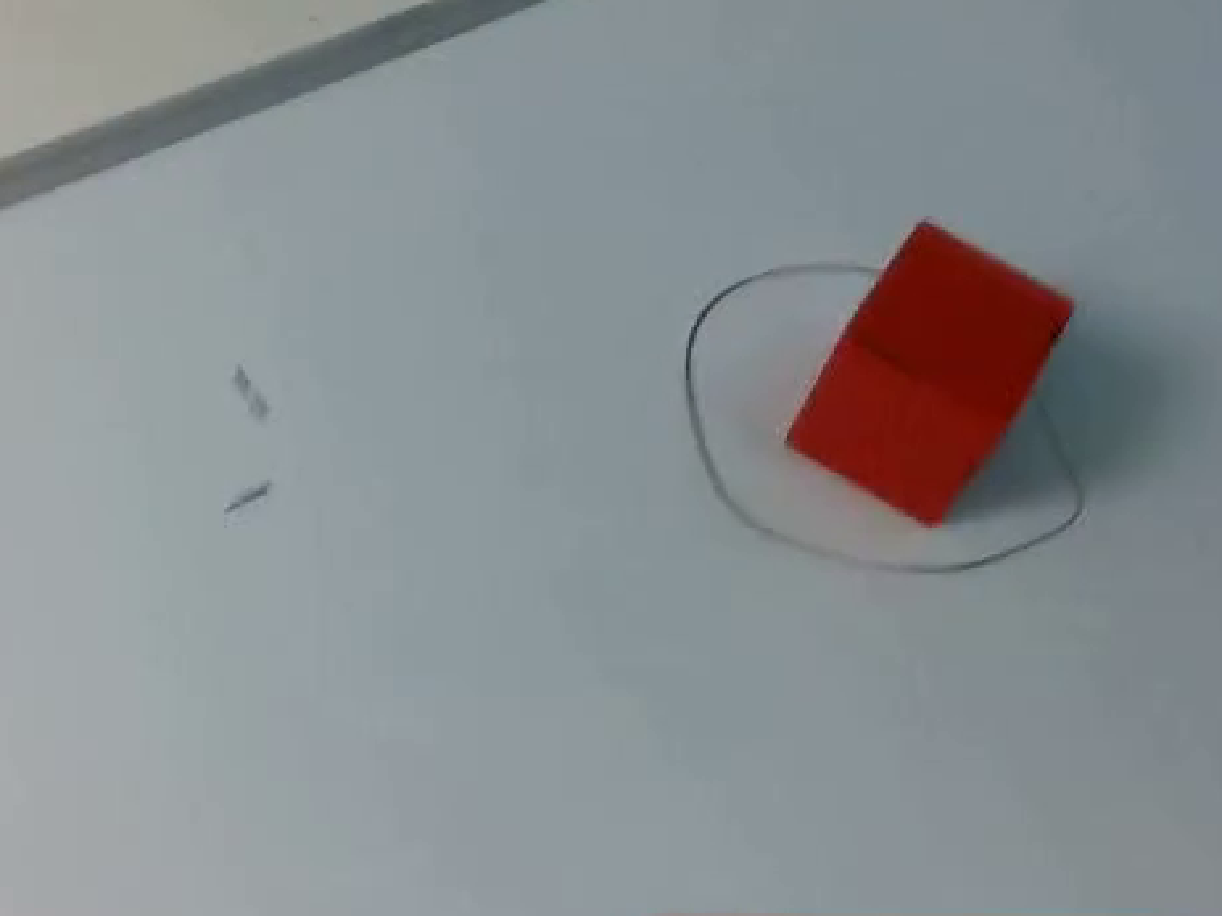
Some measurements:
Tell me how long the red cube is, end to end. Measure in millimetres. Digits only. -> 71
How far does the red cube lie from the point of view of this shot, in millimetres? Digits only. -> 428
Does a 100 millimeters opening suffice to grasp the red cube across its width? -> Yes
